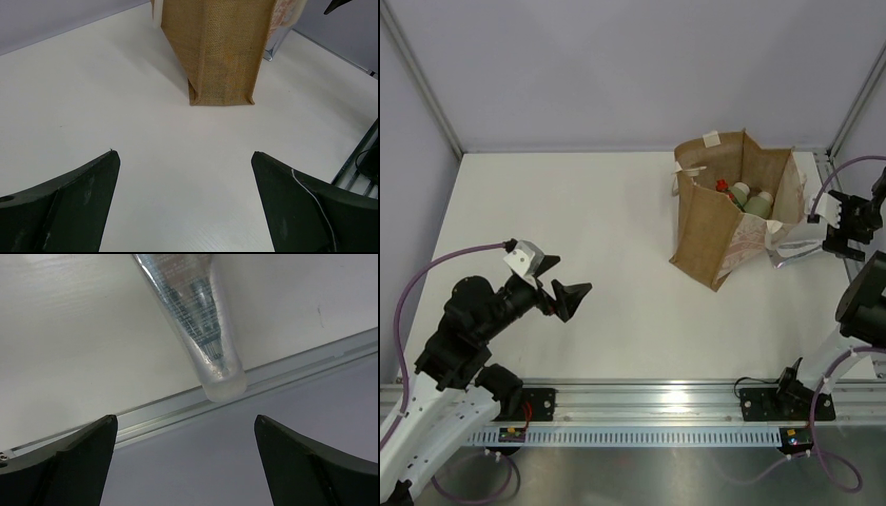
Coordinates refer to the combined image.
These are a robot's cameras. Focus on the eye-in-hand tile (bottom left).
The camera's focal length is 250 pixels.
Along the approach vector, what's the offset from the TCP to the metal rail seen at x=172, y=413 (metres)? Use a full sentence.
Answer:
For the fingertips to be even with the metal rail seen at x=172, y=413, the arm must advance 0.095 m.
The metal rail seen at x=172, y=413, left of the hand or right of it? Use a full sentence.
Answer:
Relative to the end effector, the metal rail seen at x=172, y=413 falls on the left.
